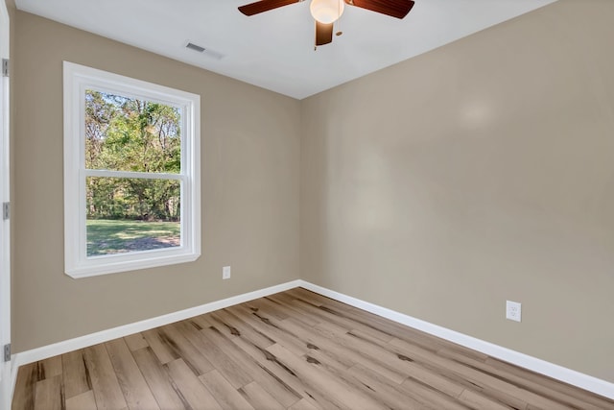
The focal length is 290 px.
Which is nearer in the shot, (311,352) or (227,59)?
(311,352)

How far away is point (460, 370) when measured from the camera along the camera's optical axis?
206cm

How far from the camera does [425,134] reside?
2619 millimetres

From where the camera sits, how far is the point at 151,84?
104 inches

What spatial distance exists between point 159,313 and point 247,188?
59.1 inches

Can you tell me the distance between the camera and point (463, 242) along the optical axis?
2396 mm

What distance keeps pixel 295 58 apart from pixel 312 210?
175 centimetres

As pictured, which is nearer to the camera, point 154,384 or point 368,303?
point 154,384

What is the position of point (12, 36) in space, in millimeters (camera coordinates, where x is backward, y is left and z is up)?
(-1965, 1966, 1129)

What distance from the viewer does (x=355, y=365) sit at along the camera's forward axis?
2.12m

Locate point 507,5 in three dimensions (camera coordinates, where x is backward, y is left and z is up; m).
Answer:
(-1.98, -1.35, 1.35)

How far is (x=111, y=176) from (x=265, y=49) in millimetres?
1712

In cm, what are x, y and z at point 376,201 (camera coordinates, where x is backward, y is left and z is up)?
(-301, -71, 4)

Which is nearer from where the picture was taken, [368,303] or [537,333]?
[537,333]

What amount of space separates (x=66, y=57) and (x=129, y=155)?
813 millimetres

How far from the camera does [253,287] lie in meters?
3.42

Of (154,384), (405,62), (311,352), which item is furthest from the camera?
(405,62)

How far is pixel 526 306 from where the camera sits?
209 cm

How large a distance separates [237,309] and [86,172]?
1.87 metres

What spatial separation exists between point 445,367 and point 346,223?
1.62 metres

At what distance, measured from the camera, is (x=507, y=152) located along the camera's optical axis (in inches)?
85.0

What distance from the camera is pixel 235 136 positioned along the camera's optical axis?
321cm

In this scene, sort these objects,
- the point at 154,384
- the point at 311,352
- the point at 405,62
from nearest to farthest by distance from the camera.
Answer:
the point at 154,384
the point at 311,352
the point at 405,62
